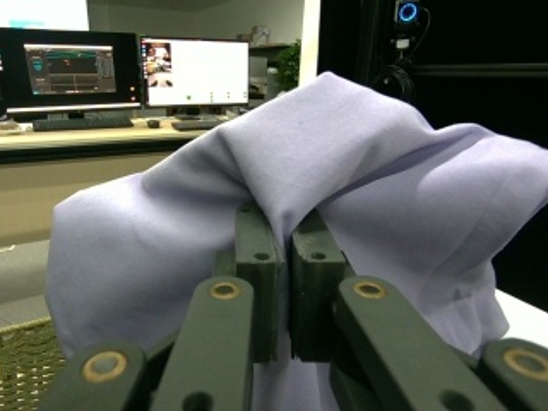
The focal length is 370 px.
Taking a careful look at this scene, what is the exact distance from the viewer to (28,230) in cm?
142.5

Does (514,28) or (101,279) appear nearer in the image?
(101,279)

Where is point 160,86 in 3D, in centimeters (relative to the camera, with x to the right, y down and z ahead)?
(-60.6, -63.2, 192.5)

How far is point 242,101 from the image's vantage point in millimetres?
2172

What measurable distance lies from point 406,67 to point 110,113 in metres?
1.413

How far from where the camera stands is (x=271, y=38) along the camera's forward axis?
18.398 feet

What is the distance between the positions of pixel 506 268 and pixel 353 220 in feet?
4.282

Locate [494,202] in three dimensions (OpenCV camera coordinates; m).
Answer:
(0.067, -0.001, 0.119)

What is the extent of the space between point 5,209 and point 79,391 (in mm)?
1656

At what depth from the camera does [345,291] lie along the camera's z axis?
0.072 meters

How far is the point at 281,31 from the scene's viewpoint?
5506mm

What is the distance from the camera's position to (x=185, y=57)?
1.937m

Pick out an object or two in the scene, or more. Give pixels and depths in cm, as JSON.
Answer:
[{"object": "cloth", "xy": [360, 172], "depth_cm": 11.9}]

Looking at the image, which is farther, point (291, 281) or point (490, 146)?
point (490, 146)

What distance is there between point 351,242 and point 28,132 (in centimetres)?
171.5

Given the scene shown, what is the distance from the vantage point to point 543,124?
1.075 metres

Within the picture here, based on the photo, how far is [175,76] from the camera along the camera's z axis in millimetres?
1945

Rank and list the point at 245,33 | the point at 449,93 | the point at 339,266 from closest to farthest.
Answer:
the point at 339,266
the point at 449,93
the point at 245,33
